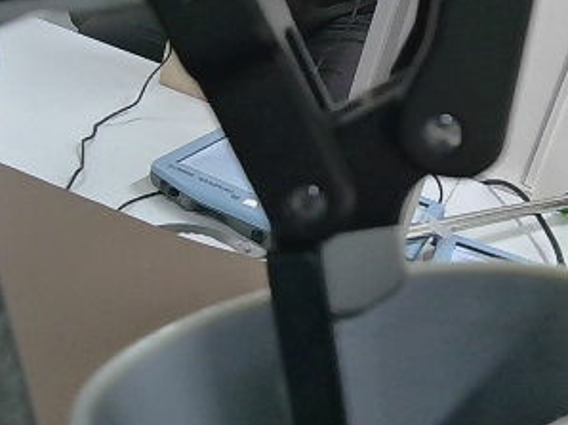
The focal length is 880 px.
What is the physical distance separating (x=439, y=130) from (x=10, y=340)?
3.05 inches

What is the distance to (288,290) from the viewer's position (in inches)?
4.91

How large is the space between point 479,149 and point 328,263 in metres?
0.026

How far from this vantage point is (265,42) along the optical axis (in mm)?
103

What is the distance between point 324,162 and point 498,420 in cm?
7.4

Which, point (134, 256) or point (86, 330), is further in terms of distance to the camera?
point (134, 256)

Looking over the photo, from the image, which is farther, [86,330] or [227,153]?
[227,153]

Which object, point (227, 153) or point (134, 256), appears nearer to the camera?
point (134, 256)

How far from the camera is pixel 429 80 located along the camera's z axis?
0.106 metres

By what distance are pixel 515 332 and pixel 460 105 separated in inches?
2.45

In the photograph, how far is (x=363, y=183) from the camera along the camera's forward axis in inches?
4.44

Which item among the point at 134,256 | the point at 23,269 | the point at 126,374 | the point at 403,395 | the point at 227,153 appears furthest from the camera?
the point at 227,153

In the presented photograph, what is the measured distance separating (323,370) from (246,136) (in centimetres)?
3.8

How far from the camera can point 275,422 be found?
160mm

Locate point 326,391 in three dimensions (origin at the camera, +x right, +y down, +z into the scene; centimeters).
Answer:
(0.6, 2.6, 12.8)

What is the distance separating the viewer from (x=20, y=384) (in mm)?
147

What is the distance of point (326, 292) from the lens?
12.3cm

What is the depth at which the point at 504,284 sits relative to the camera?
15.5 cm

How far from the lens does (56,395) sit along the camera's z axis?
0.473 meters

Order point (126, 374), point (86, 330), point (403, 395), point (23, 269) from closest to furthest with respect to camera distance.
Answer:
point (126, 374) < point (403, 395) < point (86, 330) < point (23, 269)

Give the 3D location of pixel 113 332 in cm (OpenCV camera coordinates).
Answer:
(-10.0, 7.1, 53.4)

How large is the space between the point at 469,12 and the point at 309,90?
0.022m

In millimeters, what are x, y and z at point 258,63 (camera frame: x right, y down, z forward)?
(-3, -18, 104)
